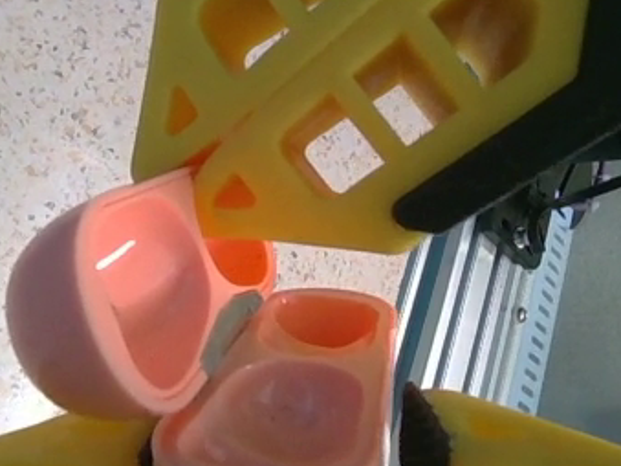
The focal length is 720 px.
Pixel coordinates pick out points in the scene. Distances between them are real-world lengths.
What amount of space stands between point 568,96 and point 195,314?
4.7 centimetres

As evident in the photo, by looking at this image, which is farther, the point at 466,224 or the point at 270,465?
the point at 466,224

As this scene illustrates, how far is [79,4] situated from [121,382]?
0.217 m

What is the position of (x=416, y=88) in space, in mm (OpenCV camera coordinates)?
(13, -17, 84)

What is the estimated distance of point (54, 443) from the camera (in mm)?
71

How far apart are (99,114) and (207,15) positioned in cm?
18.2

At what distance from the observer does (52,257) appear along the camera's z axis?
0.064 metres

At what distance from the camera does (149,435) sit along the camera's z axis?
0.072 meters

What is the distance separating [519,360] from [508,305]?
0.038 m

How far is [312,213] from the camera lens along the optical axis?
0.285ft

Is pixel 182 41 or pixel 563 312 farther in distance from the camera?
pixel 563 312

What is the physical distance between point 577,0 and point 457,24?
0.015 meters

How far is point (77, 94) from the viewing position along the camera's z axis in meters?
0.249

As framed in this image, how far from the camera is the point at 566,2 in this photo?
0.228ft

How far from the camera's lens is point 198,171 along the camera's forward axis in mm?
91

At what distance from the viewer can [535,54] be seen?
7.2cm

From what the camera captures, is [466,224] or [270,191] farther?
[466,224]

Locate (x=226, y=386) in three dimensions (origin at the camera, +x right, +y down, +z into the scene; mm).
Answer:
(-9, 16, 76)

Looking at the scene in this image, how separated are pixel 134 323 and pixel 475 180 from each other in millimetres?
40

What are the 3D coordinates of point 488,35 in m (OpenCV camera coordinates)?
(0.021, -0.023, 0.082)

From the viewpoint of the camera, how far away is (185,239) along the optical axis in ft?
0.279

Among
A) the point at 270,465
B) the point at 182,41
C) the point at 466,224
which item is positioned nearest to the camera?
the point at 270,465

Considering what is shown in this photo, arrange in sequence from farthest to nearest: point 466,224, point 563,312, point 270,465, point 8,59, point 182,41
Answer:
point 563,312 → point 466,224 → point 8,59 → point 182,41 → point 270,465
